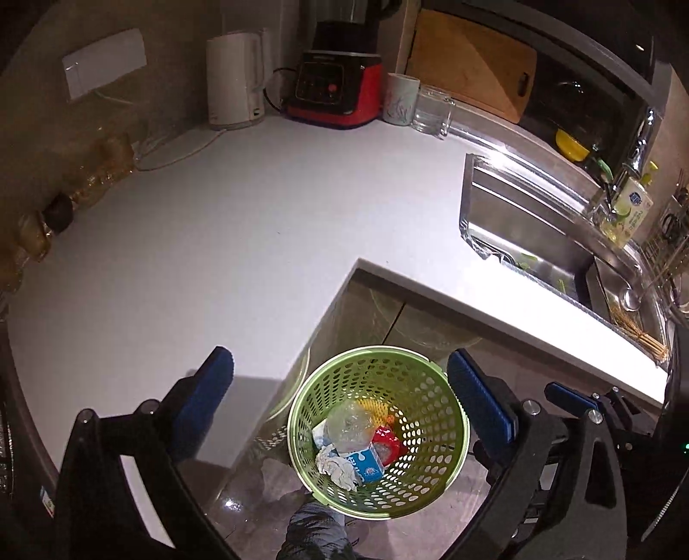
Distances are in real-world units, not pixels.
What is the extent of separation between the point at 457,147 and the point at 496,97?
295 mm

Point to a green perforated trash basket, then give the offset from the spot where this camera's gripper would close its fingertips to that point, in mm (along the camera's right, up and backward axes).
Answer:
(443,465), offset (164, -254, -189)

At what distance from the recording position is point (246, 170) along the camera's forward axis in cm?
40.0

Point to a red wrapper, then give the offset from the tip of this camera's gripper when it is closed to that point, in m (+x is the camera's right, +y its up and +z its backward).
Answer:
(387, 446), offset (0.101, -0.309, -0.340)

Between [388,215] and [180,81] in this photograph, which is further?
[180,81]

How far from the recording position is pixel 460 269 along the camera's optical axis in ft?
0.993

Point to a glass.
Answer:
(432, 110)

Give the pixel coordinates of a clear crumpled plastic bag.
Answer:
(350, 426)

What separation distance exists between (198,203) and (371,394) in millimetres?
503

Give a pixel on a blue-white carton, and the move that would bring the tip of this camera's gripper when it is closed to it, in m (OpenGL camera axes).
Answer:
(366, 467), offset (0.054, -0.333, -0.300)

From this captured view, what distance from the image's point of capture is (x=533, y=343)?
260 millimetres

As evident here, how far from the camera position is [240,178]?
0.384 meters

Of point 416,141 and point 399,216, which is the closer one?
point 399,216

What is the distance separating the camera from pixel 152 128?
0.443 m

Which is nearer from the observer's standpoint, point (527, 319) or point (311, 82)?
point (527, 319)

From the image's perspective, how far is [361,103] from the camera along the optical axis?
508mm

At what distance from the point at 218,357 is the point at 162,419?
0.131 feet

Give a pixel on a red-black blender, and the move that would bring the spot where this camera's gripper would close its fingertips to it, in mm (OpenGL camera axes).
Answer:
(333, 90), offset (-12, 455, -345)

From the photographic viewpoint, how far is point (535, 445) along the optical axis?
5.0 cm

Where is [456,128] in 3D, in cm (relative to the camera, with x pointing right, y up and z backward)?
(33.1, 43.4, -61.0)

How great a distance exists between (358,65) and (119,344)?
643 mm

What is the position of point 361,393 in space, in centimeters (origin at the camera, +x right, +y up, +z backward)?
(4.9, -24.9, -54.9)

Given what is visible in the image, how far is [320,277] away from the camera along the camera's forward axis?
0.277 metres
